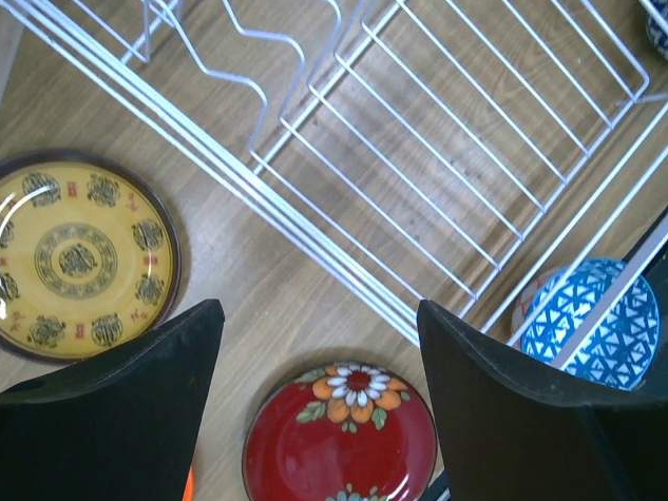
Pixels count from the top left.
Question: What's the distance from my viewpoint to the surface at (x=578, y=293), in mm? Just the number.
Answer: 351

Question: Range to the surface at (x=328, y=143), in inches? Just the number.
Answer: 12.6

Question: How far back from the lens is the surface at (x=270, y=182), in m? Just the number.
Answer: 0.316

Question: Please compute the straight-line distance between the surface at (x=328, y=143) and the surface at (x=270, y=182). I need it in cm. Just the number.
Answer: 5.4

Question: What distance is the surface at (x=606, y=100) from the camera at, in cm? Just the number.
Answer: 35.2

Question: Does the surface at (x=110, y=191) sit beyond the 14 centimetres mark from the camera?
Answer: Yes.

